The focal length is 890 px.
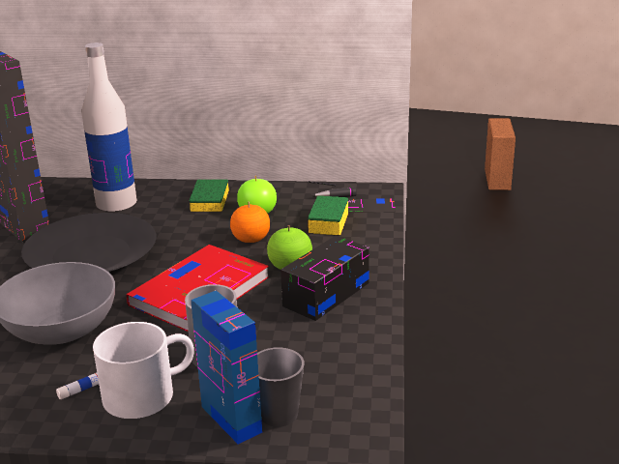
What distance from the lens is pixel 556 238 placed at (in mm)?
3055

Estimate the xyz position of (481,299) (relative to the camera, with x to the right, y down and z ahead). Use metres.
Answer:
(0.528, 0.207, 2.727)

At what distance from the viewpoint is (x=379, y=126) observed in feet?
6.21

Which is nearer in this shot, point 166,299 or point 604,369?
point 166,299

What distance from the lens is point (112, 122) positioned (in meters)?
1.56

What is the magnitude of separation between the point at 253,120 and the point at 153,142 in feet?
0.77

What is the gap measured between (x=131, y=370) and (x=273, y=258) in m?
0.38

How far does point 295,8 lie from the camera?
178.9cm

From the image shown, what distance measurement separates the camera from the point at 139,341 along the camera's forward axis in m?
1.17

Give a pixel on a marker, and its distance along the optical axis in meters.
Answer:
(338, 192), 1.648 meters

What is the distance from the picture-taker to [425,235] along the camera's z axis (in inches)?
121.96

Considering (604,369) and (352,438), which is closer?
(352,438)

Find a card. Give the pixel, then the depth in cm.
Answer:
(371,206), 162.1 cm

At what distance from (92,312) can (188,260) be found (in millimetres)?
237

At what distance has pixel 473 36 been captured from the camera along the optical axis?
13.039 ft

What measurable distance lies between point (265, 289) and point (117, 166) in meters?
0.41

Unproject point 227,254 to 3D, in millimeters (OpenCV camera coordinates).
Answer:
(-133, 37, 1436)

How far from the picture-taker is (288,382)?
1.05 m

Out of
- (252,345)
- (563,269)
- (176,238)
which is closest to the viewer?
(252,345)
